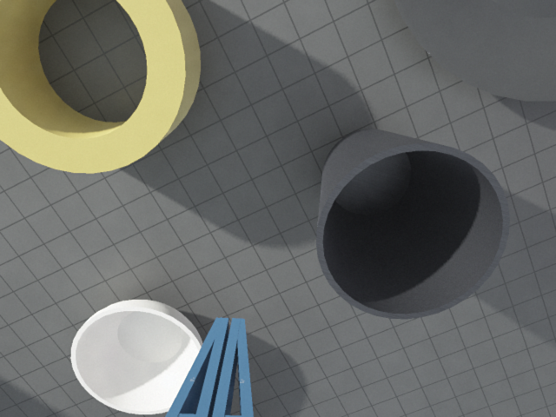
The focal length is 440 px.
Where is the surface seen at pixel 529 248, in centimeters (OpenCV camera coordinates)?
(17.5, 2.7, 30.5)

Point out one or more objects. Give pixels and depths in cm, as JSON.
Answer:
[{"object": "cup", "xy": [407, 224], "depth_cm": 26.5}, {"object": "bowl", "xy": [135, 355], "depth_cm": 33.0}]

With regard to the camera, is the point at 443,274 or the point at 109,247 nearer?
the point at 443,274

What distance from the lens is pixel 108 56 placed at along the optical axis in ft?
0.844

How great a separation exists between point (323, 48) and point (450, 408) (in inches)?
11.75

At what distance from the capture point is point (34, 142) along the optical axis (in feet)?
0.744

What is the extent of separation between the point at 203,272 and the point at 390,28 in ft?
0.650

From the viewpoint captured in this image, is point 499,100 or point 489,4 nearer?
point 489,4

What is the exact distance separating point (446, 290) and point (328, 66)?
14.3 cm

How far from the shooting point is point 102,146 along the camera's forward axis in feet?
0.747

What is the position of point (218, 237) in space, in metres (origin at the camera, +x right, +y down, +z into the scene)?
(-0.041, 0.020, 0.300)

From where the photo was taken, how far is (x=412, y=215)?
267 mm

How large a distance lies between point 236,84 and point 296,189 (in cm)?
7.6

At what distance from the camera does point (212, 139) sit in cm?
27.5

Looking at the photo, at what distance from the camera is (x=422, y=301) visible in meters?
0.212

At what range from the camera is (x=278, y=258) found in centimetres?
30.6

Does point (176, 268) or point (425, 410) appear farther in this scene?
point (425, 410)

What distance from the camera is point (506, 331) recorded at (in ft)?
1.082
